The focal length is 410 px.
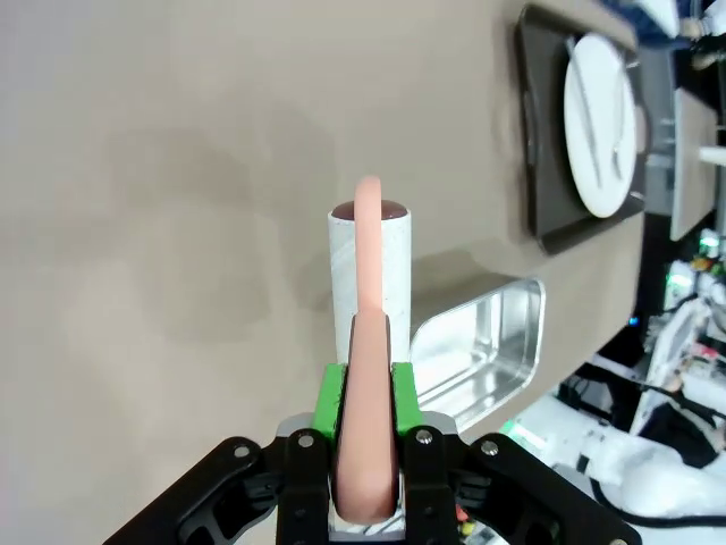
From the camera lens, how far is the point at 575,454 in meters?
0.694

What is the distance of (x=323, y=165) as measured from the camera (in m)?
0.290

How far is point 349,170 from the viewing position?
303mm

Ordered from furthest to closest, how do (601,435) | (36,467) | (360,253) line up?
(601,435)
(36,467)
(360,253)

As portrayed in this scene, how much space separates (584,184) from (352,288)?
427 millimetres

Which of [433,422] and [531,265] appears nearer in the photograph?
[433,422]

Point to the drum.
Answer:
[393,307]

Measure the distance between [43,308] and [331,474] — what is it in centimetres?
21.4

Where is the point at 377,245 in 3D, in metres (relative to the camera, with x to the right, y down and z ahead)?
(0.006, -0.014, 0.176)

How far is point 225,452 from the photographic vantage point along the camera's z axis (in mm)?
99

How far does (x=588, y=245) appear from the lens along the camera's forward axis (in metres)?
0.549

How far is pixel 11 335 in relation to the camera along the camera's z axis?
18.9 centimetres

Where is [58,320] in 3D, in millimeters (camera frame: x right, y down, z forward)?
(-189, 26, 207)

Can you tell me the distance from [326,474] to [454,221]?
31.4 centimetres

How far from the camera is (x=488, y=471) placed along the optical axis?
0.094m

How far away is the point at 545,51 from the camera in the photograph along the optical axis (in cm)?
39.8

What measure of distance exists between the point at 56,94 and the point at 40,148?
33 mm

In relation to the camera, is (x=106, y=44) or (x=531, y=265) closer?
(x=106, y=44)
